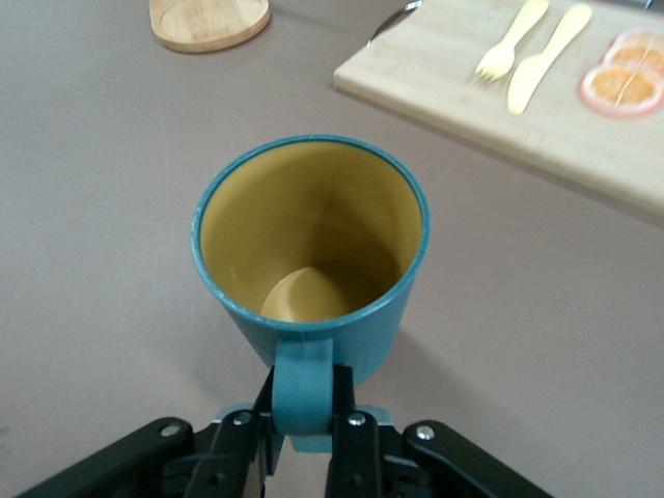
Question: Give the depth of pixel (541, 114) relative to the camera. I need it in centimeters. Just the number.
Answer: 32

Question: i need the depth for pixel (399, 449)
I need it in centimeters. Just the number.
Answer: 11

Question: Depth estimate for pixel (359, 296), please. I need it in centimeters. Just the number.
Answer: 21

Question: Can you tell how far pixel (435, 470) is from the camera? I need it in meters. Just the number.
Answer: 0.10

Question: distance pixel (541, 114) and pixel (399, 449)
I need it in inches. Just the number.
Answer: 12

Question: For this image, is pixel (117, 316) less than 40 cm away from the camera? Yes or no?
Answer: Yes.

